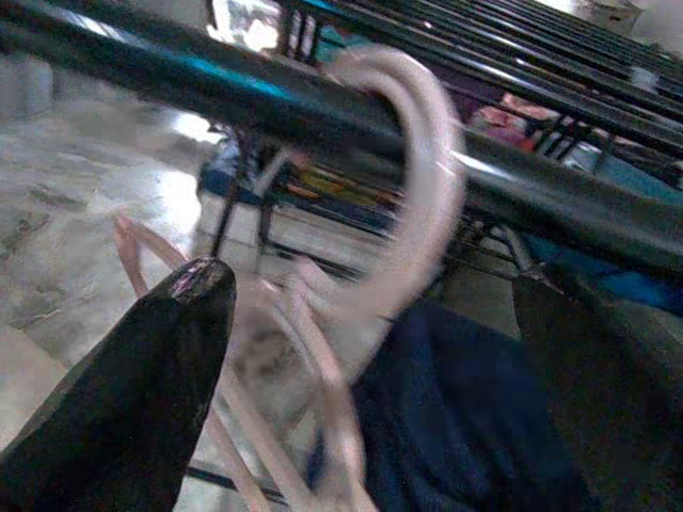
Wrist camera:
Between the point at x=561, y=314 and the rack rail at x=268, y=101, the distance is 7.4 centimeters.
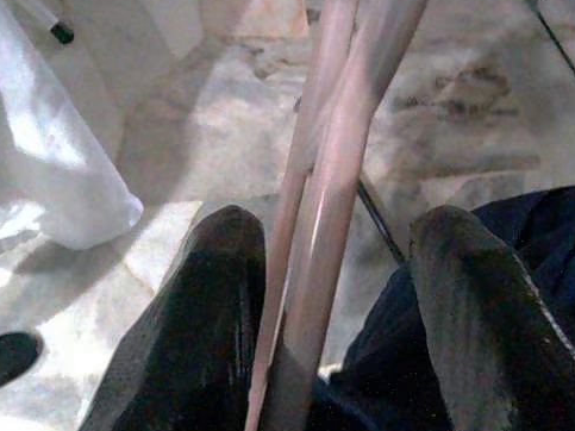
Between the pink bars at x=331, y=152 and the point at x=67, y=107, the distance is 43.5 centimeters.
